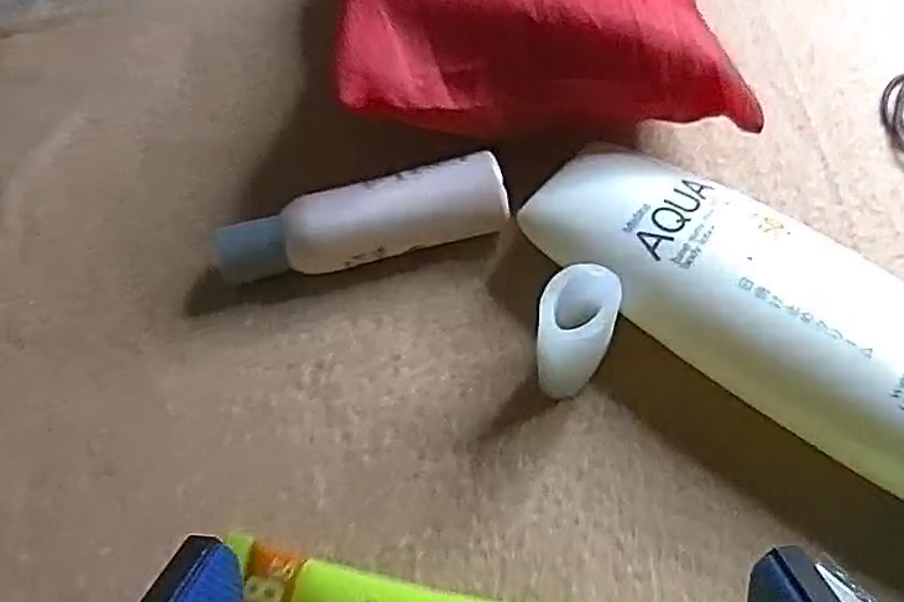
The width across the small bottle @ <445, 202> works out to 0.019 m.
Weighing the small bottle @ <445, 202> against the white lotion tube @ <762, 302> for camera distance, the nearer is the white lotion tube.
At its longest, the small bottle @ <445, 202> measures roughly 0.073 m.
